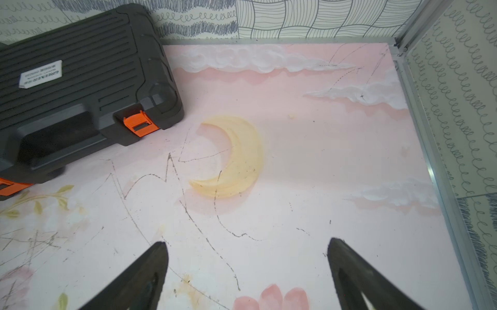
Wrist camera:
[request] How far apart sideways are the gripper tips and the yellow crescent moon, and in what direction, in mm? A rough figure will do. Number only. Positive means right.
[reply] -19
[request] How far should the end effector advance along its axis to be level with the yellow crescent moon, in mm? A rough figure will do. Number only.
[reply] 216
